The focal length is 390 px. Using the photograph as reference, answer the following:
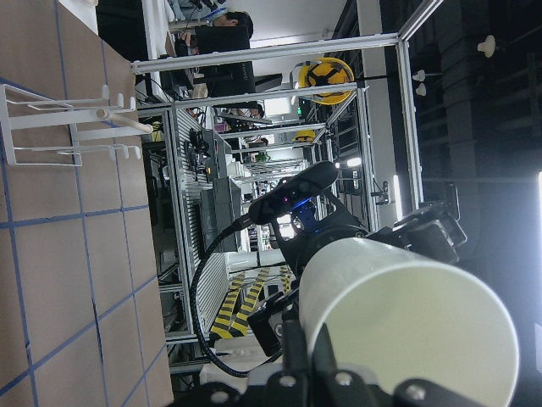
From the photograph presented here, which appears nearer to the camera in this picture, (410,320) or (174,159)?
(410,320)

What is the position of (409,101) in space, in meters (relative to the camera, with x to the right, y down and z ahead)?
(0.472, -0.360, 1.363)

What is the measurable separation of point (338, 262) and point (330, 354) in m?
0.050

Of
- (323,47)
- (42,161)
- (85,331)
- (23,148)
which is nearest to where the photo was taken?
(23,148)

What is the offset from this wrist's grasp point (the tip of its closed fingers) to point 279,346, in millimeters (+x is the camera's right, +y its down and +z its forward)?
(-9, 27, 75)

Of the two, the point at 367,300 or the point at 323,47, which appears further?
the point at 323,47

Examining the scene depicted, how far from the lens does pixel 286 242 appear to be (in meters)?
0.323

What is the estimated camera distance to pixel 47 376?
688 mm

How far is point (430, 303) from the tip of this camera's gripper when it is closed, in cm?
6.3

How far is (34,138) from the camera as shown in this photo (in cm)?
72.0

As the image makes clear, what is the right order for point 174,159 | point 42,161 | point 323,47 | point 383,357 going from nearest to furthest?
1. point 383,357
2. point 42,161
3. point 323,47
4. point 174,159

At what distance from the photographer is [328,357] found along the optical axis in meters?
0.128

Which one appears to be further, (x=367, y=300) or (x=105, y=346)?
(x=105, y=346)

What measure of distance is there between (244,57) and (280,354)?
126.6 centimetres

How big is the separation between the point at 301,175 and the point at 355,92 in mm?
1956

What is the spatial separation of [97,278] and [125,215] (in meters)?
0.259

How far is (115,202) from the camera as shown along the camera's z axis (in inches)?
41.88

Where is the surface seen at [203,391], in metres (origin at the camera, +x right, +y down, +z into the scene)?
(-0.019, 0.050, 0.105)

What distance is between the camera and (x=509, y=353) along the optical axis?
0.151 meters

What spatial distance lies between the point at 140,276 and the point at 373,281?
1100 millimetres

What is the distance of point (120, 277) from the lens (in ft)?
3.426

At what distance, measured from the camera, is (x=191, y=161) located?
214.9cm

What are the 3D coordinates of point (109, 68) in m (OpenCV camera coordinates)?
(-0.470, -0.393, 1.126)

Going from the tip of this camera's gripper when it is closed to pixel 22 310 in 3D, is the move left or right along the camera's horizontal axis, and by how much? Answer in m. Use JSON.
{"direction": "left", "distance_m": 0.423}

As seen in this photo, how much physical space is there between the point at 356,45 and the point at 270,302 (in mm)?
1335

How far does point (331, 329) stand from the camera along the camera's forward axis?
0.207 meters

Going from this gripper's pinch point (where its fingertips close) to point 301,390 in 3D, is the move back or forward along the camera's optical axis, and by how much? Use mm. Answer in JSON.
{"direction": "back", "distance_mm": 52}
